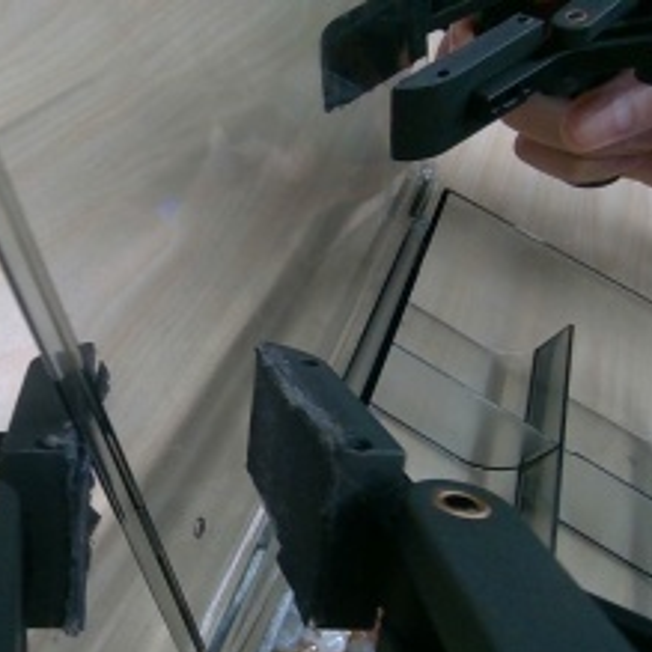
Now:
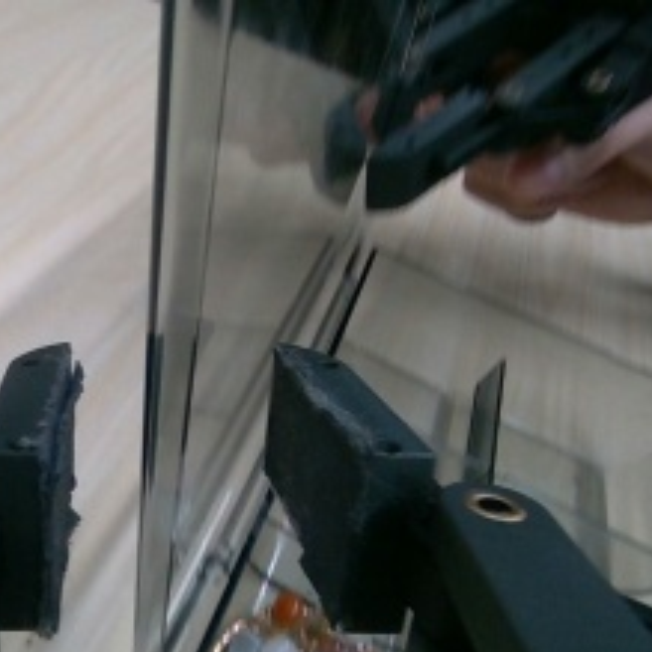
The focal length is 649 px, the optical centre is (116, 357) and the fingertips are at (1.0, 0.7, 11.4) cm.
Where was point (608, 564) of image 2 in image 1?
out of view
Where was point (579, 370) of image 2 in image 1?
[640, 343]
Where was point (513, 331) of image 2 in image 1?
[584, 292]
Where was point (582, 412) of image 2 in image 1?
[638, 388]
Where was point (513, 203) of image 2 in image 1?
[571, 156]
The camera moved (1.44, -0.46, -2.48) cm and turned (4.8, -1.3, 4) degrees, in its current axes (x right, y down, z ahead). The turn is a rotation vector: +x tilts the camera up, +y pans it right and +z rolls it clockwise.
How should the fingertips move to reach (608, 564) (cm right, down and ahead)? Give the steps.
Same point in image 1: out of view, so can't triangulate
Depth by eye ≈ 21.7 cm
Right of the camera ≈ 16.7 cm
Down from the camera ≈ 7.0 cm
From the fingertips = (right, down, depth) − fingertips = (16.7, 7.0, 21.7) − (1.0, 0.7, 11.4) = (15.7, 6.3, 10.3) cm
Would closing now pinch that exact spot? no
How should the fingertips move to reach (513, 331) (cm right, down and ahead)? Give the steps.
Same point in image 1: (584, 292)
Lens distortion: small
Without the rotation = (584, 292) rotated by (-4.8, 1.3, -4) degrees = (599, 313)
Shift in x = 599 − 513 = 86 px
Pixels from centre = 599 − 116 = 483 px
Depth = (focal length × move right − pixels from centre × move ahead) ÷ shift = (649 × 1.44 − 483 × (-2.48)) ÷ 86 = (934.56 − (-1197.84)) ÷ 86 = 2132.4 ÷ 86 = 24.8 cm
Right of the camera ≈ 15.3 cm
Down from the camera ≈ -1.0 cm
From the fingertips = (right, down, depth) − fingertips = (15.3, -1.0, 24.8) − (1.0, 0.7, 11.4) = (14.3, -1.7, 13.4) cm
Would closing now pinch that exact spot? no
